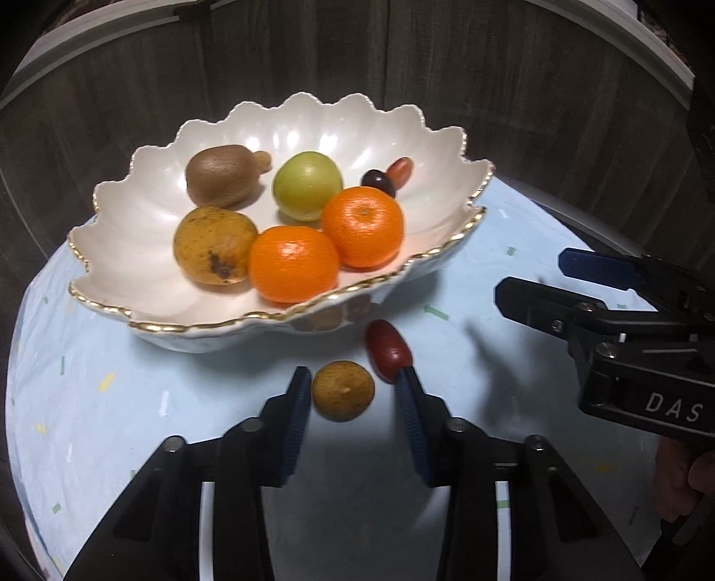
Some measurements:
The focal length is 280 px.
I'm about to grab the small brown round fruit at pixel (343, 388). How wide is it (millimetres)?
26

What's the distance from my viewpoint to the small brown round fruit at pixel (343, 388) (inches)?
4.1

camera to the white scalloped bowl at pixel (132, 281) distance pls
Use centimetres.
12.4

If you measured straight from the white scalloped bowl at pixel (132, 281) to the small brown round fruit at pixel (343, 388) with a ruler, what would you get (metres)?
0.137

